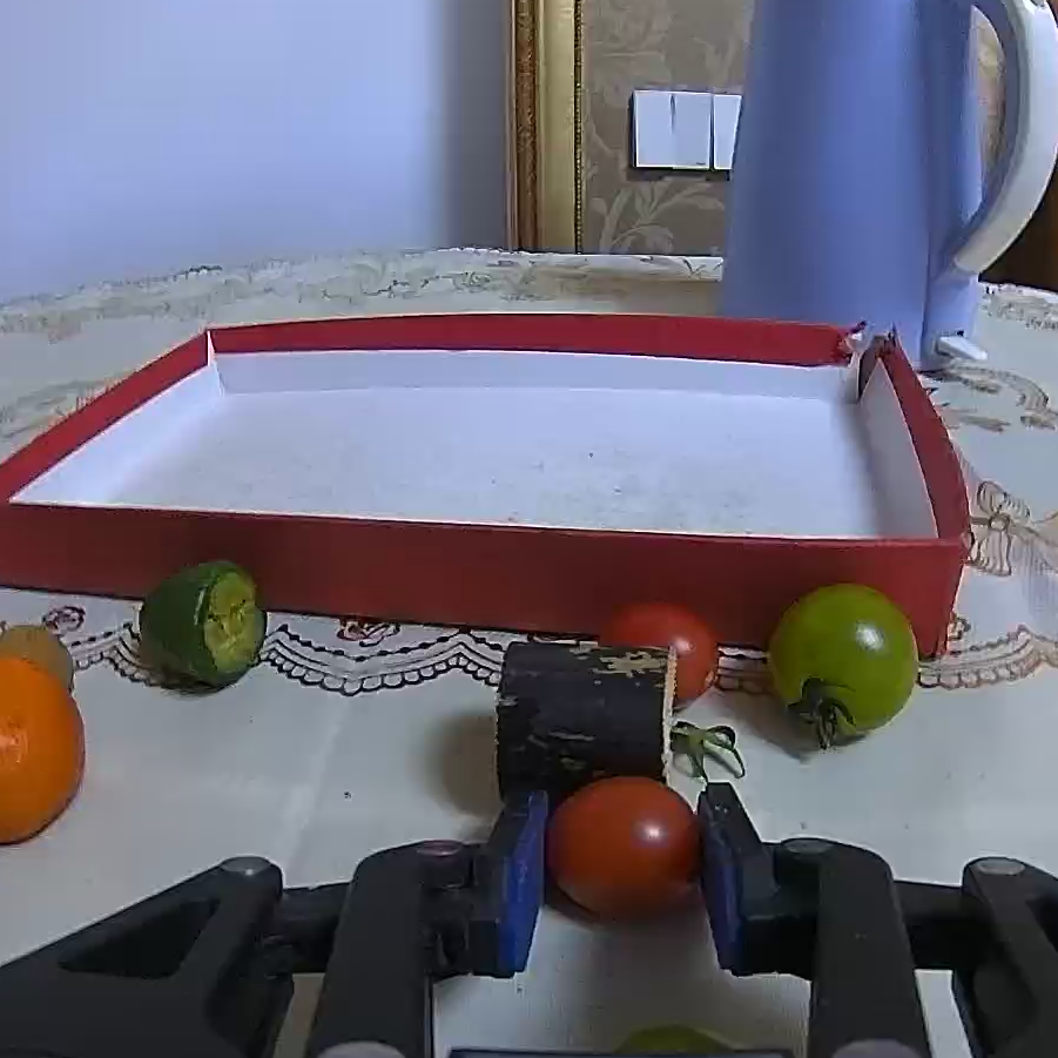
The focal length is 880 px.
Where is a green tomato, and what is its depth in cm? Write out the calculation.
Location: (842, 654)
Endpoints: (810, 593), (877, 727)
Size in the image = √((877 - 810)² + (727 - 593)²) = 150 px
Real size ≈ 3.3 cm
Distance from the camera = focal length × real size / size in the image = 880 × 3.3 / 150 = 19.4 cm
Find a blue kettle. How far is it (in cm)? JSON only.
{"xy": [862, 214], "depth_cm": 39.4}
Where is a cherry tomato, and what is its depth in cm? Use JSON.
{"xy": [620, 840], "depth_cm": 13.0}
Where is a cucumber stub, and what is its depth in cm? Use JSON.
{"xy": [203, 622], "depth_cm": 19.6}
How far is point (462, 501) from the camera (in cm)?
29.3
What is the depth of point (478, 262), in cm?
65.7
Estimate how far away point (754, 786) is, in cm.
18.3
